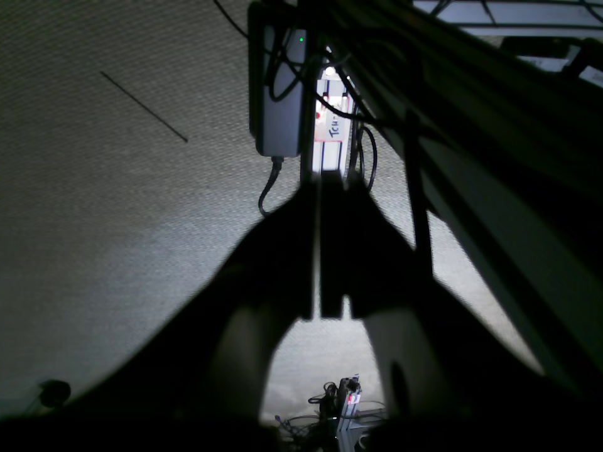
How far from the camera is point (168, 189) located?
72.7 centimetres

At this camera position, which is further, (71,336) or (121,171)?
(71,336)

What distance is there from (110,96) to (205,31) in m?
0.20

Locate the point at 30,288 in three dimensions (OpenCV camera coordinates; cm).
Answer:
(-63.8, 14.9, 86.1)

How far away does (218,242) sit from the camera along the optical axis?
82.5cm

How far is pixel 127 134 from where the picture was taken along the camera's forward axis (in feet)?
2.13

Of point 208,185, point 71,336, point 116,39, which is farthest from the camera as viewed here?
point 71,336

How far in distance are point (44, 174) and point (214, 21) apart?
0.43m

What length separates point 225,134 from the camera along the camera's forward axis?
66.5 centimetres

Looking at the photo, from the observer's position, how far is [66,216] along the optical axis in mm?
745

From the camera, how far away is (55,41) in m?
0.55

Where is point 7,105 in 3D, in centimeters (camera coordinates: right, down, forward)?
(-48.3, -19.9, 60.3)

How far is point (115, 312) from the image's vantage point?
939 millimetres

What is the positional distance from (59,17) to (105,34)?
0.06 metres

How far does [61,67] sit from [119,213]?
0.946ft

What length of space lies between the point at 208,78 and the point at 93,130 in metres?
0.23

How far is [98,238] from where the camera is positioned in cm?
78.6

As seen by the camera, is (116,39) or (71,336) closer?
(116,39)

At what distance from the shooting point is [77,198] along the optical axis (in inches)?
28.45

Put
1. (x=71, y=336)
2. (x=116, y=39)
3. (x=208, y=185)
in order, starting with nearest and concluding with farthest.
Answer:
1. (x=116, y=39)
2. (x=208, y=185)
3. (x=71, y=336)

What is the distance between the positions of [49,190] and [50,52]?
266mm

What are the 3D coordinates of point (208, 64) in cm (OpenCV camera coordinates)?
(-15.3, -26.9, 58.8)
